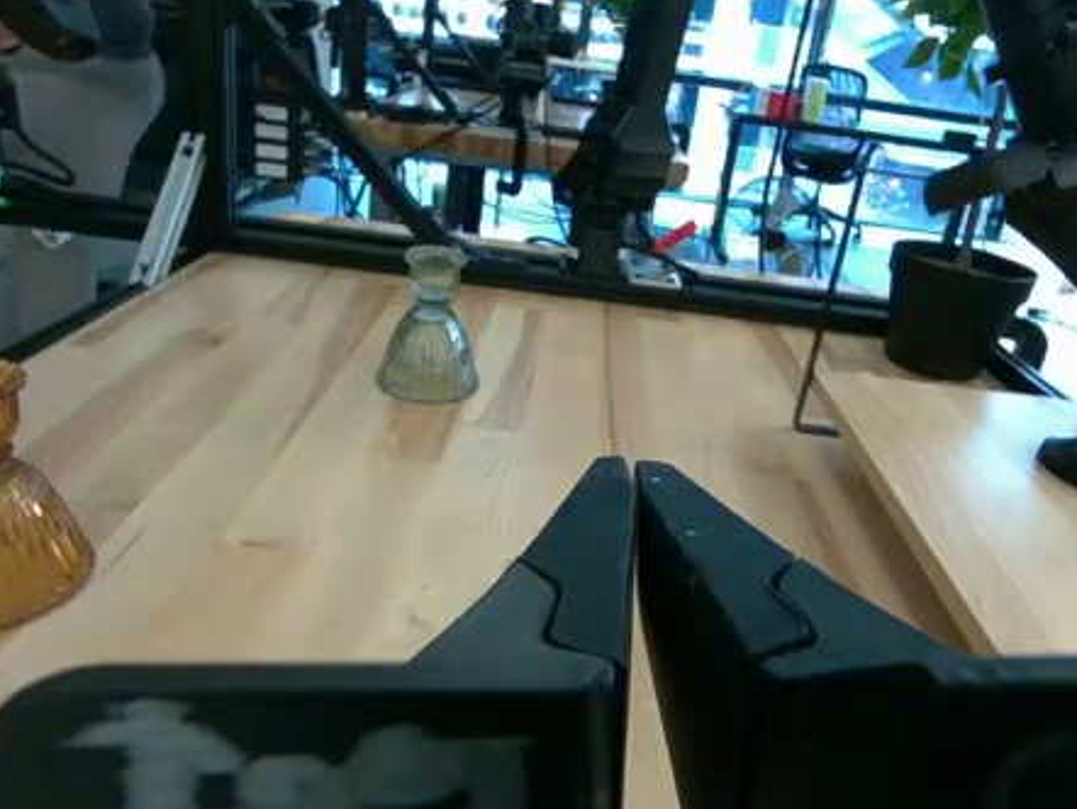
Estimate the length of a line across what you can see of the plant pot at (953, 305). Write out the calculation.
Real span ≈ 9.5 cm
Opposite edges: (890, 301), (1004, 324)
Apparent span = sqrt((1004 - 890)^2 + (324 - 301)^2) = 116 px
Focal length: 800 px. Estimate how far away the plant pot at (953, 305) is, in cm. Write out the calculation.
Depth = focal length * real span / apparent span = 800 * 9.5 / 116 = 65.5 cm
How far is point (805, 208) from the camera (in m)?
3.421
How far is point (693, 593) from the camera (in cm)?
7.7
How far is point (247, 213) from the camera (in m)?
0.783
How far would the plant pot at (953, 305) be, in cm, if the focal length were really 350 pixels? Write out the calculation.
Depth = focal length * real span / apparent span = 350 * 9.5 / 116 = 28.7 cm
